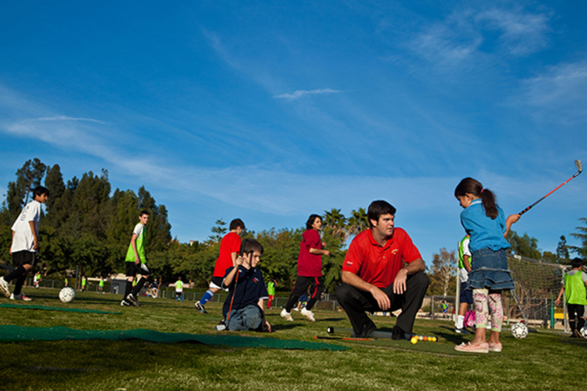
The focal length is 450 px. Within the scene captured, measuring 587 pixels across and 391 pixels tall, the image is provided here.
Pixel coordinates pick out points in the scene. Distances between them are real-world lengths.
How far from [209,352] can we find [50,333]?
1.38 m

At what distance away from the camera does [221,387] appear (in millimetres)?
2350

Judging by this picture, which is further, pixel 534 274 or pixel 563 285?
pixel 534 274

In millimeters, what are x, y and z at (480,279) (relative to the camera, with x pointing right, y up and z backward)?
(2174, -977, -5297)

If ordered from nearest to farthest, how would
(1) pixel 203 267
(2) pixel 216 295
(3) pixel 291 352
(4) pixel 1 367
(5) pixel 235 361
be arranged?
(4) pixel 1 367 → (5) pixel 235 361 → (3) pixel 291 352 → (2) pixel 216 295 → (1) pixel 203 267

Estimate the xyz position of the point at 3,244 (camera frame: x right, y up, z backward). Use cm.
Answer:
(-3443, -584, -5400)

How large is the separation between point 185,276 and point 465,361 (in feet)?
223

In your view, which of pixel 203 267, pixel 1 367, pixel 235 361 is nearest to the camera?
pixel 1 367

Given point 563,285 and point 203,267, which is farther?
point 203,267

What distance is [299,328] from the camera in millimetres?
6980

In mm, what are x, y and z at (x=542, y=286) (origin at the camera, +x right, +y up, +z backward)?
(9028, -3305, -16469)

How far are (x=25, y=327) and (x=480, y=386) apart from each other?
12.7ft

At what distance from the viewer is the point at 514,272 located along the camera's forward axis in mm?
14094

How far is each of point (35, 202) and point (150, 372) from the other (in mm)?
7559

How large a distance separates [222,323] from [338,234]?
148 feet

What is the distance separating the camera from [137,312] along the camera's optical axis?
7805 mm

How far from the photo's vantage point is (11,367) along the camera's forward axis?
2.33 metres

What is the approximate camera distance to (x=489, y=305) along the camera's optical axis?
5.62 metres

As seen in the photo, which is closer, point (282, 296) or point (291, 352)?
point (291, 352)

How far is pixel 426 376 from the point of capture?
3.07 m

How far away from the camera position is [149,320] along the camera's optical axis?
6129 millimetres

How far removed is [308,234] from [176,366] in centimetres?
694

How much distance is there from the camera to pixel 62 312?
636 cm
